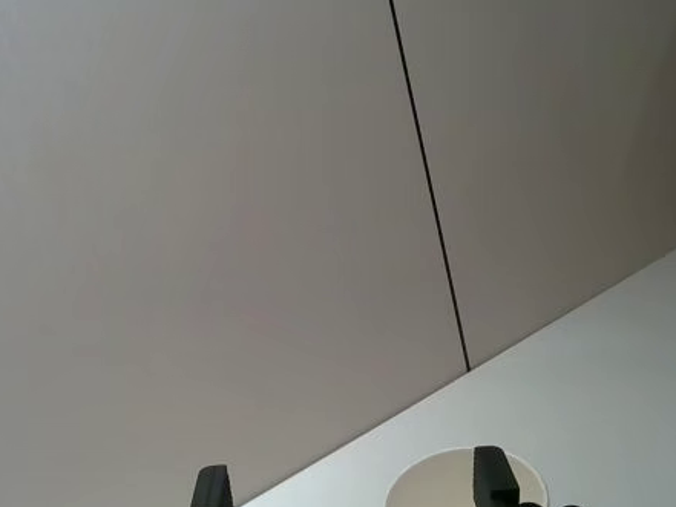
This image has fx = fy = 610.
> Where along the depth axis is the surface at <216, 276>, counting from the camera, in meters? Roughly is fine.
Approximately 0.48m
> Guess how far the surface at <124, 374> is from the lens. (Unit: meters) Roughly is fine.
Approximately 0.45m
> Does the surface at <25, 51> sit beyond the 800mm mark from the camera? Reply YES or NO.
NO
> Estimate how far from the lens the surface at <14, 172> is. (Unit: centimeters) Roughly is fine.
Approximately 39cm
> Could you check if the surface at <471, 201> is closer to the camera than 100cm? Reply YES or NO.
YES
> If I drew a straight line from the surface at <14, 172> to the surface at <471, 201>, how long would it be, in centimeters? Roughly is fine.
Approximately 40cm
